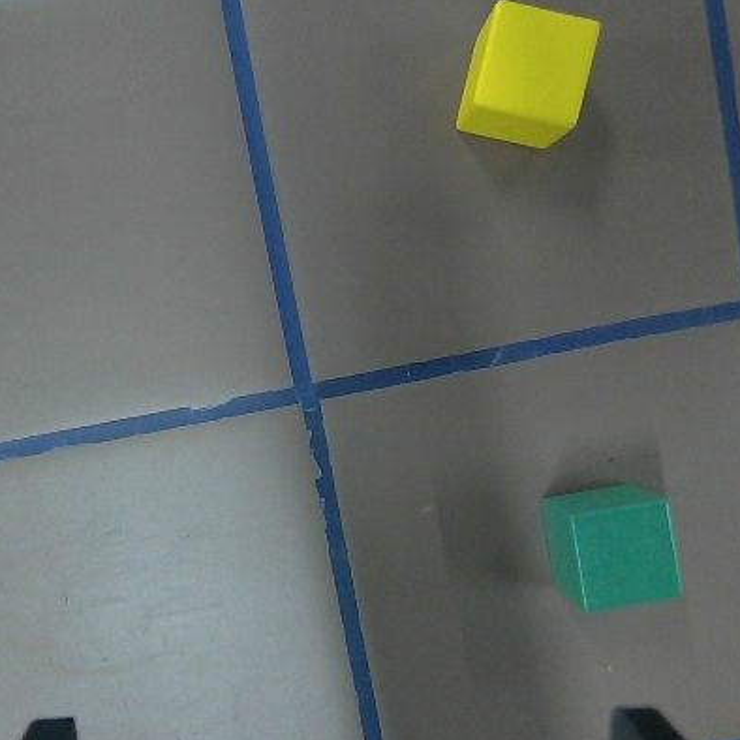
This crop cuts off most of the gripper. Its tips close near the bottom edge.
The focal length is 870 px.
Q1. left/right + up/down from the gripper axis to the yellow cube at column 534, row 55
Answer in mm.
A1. 107 mm to the right, then 197 mm up.

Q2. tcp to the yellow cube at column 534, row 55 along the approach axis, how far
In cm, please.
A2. 26.4 cm.

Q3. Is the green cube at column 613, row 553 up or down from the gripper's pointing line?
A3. Down.

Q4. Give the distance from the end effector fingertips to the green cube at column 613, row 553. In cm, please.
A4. 30.4 cm.

